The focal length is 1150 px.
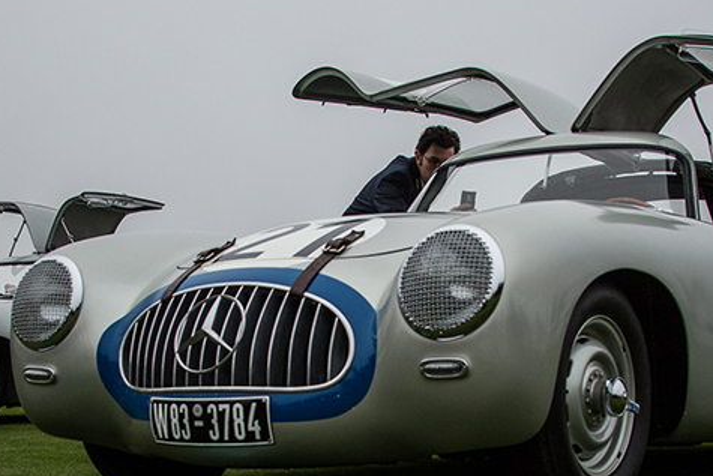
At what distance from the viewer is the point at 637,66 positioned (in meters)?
5.16

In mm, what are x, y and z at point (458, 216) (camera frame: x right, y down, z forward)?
(309, -64, 3466)

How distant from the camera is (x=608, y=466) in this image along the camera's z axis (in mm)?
3410

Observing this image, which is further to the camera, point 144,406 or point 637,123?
point 637,123

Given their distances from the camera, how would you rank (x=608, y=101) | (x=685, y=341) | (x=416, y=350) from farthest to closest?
(x=608, y=101) > (x=685, y=341) > (x=416, y=350)

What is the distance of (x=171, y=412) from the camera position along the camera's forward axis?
3.30 m

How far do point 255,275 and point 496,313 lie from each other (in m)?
0.77

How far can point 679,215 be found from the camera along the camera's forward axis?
170 inches

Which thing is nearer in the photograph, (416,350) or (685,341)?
(416,350)

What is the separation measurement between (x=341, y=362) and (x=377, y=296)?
0.21 m

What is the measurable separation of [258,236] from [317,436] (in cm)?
100

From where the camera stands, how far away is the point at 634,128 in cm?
567

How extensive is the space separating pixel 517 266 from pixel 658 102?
2857mm

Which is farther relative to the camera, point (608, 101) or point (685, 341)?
point (608, 101)

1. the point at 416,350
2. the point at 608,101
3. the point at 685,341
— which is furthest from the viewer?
the point at 608,101

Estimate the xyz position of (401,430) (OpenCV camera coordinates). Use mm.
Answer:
(119, 509, 3053)

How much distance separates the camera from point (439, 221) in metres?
3.54

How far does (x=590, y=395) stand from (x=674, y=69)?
2504 millimetres

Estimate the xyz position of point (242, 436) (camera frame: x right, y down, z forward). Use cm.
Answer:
(-32, 55, 319)

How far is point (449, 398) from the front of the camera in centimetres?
300

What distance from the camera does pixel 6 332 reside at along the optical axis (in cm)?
824

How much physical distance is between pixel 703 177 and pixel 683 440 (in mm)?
1585

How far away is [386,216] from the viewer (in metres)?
3.74
